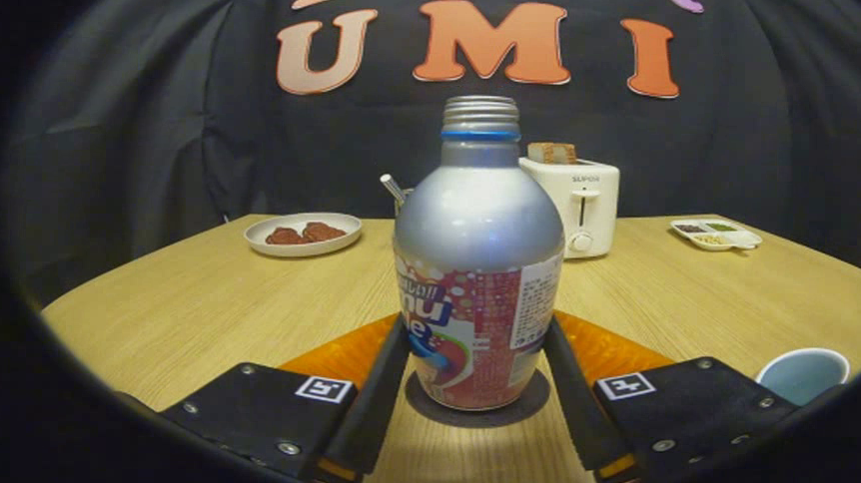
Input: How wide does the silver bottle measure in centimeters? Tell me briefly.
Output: Around 5.9 centimeters across.
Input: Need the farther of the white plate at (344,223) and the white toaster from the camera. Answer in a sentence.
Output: The white plate is farther.
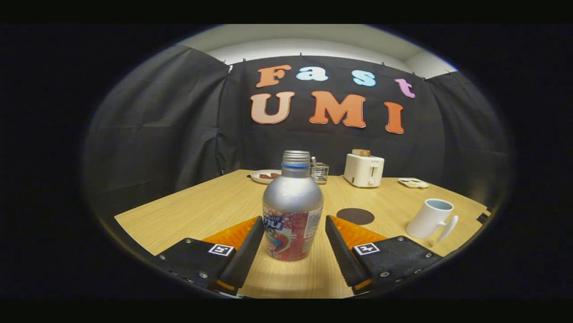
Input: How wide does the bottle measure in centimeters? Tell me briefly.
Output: Around 6.6 centimeters across.
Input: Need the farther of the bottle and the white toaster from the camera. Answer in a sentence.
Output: The white toaster is farther.
